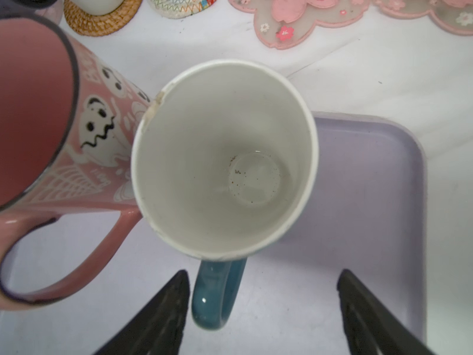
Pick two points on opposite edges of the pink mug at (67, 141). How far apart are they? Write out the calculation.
Real span: about 12.4 cm
Edge pixels: (67, 36), (67, 295)
Apparent span = 295 - 36 = 259 px
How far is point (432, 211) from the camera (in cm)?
16.5
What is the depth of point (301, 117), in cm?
8.3
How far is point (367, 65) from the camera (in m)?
0.191
